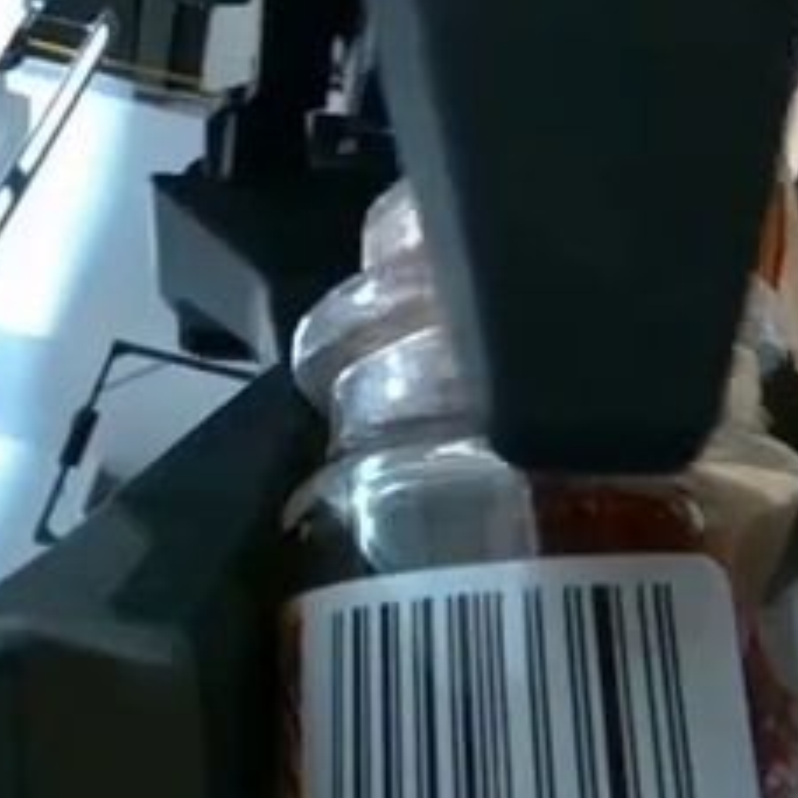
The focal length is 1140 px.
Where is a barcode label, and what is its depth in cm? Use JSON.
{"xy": [526, 694], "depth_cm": 6.2}
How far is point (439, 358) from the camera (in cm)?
7.9
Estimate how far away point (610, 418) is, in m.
0.060
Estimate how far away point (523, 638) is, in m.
0.063
